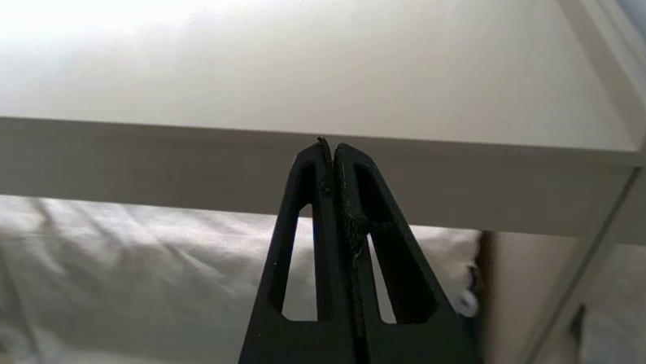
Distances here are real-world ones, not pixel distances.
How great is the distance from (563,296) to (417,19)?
0.305 metres

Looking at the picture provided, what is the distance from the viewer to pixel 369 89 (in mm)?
442

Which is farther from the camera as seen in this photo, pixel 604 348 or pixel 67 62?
pixel 604 348

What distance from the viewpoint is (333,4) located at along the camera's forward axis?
1.843ft

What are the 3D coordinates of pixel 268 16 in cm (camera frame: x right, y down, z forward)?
(-5.6, -16.9, 54.0)

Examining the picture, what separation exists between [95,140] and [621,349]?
2.371 ft

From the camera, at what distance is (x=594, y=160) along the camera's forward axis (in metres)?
0.393

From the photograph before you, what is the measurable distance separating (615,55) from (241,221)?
489 millimetres

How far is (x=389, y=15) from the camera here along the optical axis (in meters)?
0.541

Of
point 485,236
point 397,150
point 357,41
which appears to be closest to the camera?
point 397,150

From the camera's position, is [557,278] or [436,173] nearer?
[436,173]

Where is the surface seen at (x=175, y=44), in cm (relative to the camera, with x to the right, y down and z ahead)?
(-14.2, -13.2, 50.0)

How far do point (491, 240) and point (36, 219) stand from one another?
2.149 feet

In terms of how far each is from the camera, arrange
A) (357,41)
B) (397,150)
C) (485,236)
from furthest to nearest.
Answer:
(485,236)
(357,41)
(397,150)

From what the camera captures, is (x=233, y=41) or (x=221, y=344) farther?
(x=221, y=344)

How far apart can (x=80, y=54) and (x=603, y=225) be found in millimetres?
491

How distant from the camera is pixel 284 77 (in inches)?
17.93

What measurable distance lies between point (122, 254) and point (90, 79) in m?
0.355

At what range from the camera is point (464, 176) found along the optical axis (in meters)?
0.415

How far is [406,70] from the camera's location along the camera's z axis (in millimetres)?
464

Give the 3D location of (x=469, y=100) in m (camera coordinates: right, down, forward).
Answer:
(0.116, -0.065, 0.431)

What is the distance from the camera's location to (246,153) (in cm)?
41.8

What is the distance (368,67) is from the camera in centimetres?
46.6
